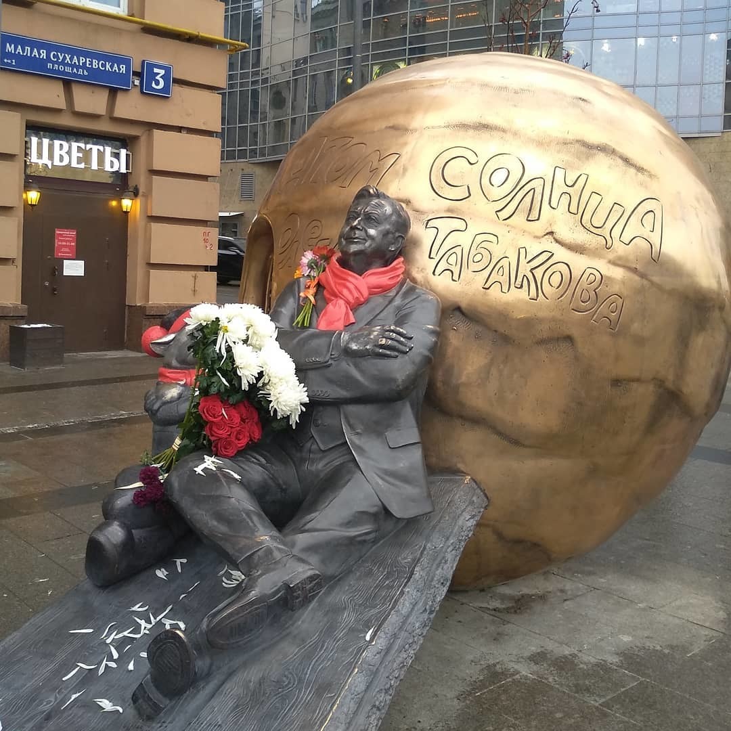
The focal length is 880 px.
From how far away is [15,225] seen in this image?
11.9 metres

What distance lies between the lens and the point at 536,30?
92.9ft

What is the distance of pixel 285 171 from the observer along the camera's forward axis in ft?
13.9

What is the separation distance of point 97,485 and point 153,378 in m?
5.02

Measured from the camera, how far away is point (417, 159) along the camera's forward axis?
358 cm

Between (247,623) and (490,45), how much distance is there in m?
8.45

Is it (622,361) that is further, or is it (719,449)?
(719,449)

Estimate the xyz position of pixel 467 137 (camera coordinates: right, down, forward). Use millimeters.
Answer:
(411, -922, 3570)

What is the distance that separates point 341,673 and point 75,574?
2.38 meters

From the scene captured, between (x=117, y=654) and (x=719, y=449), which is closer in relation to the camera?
(x=117, y=654)

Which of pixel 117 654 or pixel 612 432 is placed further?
pixel 612 432

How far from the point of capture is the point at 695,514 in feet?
19.7

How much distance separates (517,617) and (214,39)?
1152 centimetres

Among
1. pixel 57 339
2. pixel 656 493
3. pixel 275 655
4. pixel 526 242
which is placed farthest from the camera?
pixel 57 339

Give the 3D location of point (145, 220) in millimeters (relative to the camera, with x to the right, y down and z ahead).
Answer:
(-3320, -2195, 13367)

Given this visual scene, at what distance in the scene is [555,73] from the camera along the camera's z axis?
12.8 ft

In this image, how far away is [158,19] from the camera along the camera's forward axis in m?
12.9

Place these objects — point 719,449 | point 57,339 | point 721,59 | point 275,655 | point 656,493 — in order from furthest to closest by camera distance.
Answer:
point 721,59, point 57,339, point 719,449, point 656,493, point 275,655

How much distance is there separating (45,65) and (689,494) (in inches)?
386

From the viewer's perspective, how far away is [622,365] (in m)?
3.57

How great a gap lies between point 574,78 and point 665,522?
3185mm

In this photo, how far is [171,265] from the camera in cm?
1370

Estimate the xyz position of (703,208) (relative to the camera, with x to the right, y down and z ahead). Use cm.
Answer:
(148, -69, 388)
